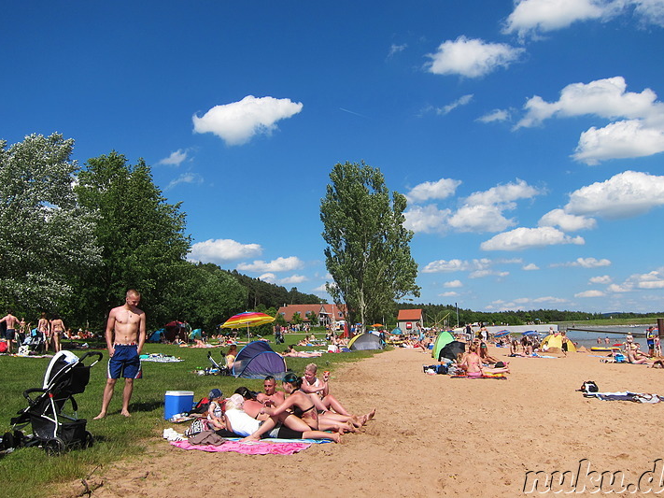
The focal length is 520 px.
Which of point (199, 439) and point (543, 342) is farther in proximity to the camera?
point (543, 342)

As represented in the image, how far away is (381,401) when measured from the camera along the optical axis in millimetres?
10686

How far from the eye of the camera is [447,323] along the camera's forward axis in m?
79.1

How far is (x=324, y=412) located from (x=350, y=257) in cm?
3174

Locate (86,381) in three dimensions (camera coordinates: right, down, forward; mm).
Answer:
(-2921, 1578, 6144)

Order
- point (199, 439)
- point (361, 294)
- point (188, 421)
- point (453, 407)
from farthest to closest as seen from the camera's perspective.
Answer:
point (361, 294), point (453, 407), point (188, 421), point (199, 439)

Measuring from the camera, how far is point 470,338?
46.3 m

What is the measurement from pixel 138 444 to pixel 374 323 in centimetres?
3751

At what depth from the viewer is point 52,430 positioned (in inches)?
222

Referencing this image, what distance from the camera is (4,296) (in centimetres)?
2036

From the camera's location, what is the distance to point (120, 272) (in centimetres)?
2730

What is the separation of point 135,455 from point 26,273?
18.5m

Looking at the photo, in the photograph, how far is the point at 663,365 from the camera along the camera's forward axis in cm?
2043

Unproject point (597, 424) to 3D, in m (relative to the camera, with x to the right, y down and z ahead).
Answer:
(4.21, 2.79, 8.42)

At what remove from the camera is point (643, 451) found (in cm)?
665

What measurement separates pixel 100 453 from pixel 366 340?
26102 millimetres

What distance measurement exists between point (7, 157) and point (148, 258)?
8079mm

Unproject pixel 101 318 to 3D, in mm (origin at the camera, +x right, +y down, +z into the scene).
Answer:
(-13151, 3944, 29479)

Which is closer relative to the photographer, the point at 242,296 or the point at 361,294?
the point at 361,294

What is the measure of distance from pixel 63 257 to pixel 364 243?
2230 cm

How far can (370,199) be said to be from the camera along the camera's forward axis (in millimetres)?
40122

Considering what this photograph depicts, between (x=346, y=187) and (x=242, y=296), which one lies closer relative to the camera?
(x=346, y=187)

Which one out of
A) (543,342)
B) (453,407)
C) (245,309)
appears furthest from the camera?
(245,309)
